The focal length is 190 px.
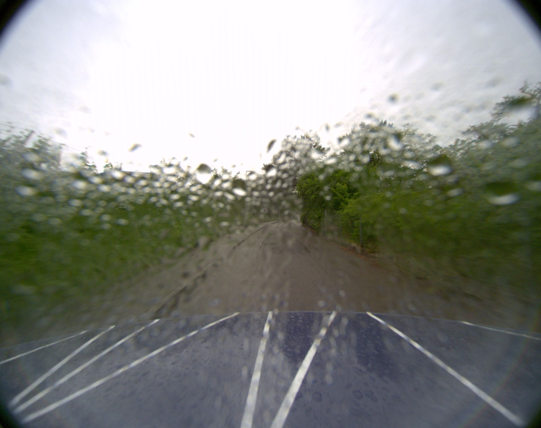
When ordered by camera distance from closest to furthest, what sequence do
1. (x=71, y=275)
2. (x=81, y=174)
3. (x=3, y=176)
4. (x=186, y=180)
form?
(x=71, y=275)
(x=3, y=176)
(x=81, y=174)
(x=186, y=180)

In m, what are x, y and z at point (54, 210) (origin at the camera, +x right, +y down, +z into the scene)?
(-5.84, -0.15, 5.10)

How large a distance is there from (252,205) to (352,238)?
96.9 feet

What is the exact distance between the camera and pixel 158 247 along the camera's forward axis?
6661 mm

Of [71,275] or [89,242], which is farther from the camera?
[89,242]

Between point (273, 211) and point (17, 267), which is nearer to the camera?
point (17, 267)

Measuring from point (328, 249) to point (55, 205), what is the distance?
913 centimetres

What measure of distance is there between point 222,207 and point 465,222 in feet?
61.3

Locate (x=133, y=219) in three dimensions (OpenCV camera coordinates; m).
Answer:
(-4.95, 0.10, 6.82)

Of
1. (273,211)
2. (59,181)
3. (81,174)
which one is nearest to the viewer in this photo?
(59,181)

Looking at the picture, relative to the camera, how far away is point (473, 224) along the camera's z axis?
319cm

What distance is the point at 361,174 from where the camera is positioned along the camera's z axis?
40.2ft

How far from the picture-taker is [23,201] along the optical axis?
4629 millimetres

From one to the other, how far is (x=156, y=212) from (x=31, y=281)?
21.2 feet

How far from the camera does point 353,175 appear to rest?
11.5 m

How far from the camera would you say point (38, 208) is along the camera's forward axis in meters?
4.74

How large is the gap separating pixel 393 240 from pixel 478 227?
1.68 metres

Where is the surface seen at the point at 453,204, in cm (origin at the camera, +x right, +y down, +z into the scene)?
(523, -35, 545)

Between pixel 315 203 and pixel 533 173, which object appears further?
pixel 315 203

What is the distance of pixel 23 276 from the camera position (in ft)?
9.65

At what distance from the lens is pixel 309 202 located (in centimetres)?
1352

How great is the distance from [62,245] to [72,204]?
1.69 meters

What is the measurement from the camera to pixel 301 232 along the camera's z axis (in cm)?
1598
